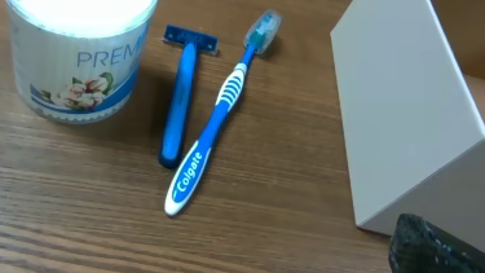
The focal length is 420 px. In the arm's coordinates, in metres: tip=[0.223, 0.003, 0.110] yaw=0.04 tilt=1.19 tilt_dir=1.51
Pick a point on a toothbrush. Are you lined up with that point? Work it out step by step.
Toothbrush: at (261, 32)
Where the gripper would land if it went straight down: below the picture
Error right in the picture ≈ 0.080 m
Error up in the picture ≈ 0.203 m
Picture right, in the arm's axes = (cos(yaw), sin(yaw)) = (cos(0.04), sin(0.04)) = (0.999, 0.040)
Picture up, in the arm's axes = (-sin(yaw), cos(yaw)) = (-0.040, 0.999)
Move = error right × picture right + error up × picture up = 0.080 × (0.999, 0.040) + 0.203 × (-0.040, 0.999) = (0.072, 0.206) m
Target = tip + move = (0.223, 0.003) + (0.072, 0.206) = (0.295, 0.209) m
Length of the move = √(0.072² + 0.206²) = 0.218 m
Lined up (within 0.02 m)? 0.218 ≥ 0.02, so no
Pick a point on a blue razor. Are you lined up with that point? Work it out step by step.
Blue razor: at (198, 42)
Where the gripper would land if it went straight down: below the picture
Error right in the picture ≈ 0.035 m
Error up in the picture ≈ 0.195 m
Picture right, in the arm's axes = (cos(yaw), sin(yaw)) = (cos(0.04), sin(0.04)) = (0.999, 0.040)
Picture up, in the arm's axes = (-sin(yaw), cos(yaw)) = (-0.040, 0.999)
Move = error right × picture right + error up × picture up = 0.035 × (0.999, 0.040) + 0.195 × (-0.040, 0.999) = (0.027, 0.196) m
Target = tip + move = (0.223, 0.003) + (0.027, 0.196) = (0.250, 0.199) m
Length of the move = √(0.027² + 0.196²) = 0.198 m
Lined up (within 0.02 m)? 0.198 ≥ 0.02, so no
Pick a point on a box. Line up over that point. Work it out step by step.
Box: at (468, 40)
Where the gripper would land if it went straight down: below the picture
Error right in the picture ≈ 0.265 m
Error up in the picture ≈ 0.228 m
Picture right, in the arm's axes = (cos(yaw), sin(yaw)) = (cos(0.04), sin(0.04)) = (0.999, 0.040)
Picture up, in the arm's axes = (-sin(yaw), cos(yaw)) = (-0.040, 0.999)
Move = error right × picture right + error up × picture up = 0.265 × (0.999, 0.040) + 0.228 × (-0.040, 0.999) = (0.256, 0.238) m
Target = tip + move = (0.223, 0.003) + (0.256, 0.238) = (0.479, 0.241) m
Length of the move = √(0.256² + 0.238²) = 0.350 m
Already lined up (within 0.02 m)? 0.350 ≥ 0.02, so no
